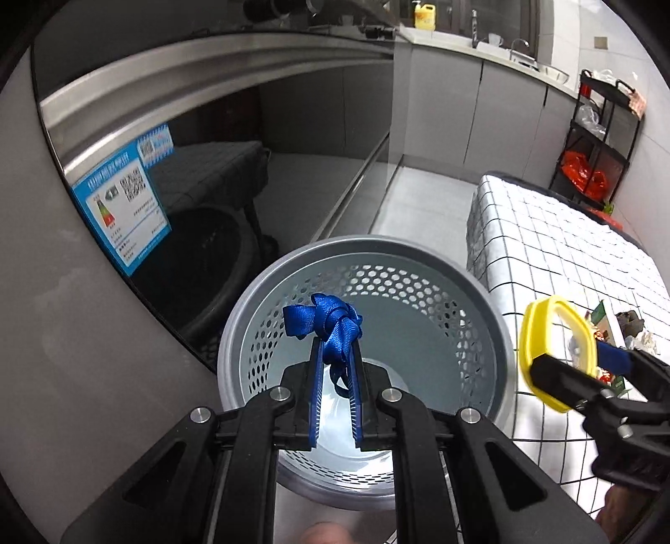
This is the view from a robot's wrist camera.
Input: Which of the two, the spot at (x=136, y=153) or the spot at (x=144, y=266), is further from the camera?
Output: the spot at (x=144, y=266)
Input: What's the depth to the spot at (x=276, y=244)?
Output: 11.9in
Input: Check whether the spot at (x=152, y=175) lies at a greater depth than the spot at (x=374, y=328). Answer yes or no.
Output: no
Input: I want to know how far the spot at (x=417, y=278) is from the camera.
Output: 11.5in
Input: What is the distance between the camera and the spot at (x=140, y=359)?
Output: 5.6in
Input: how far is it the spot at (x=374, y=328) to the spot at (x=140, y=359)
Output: 12.1in
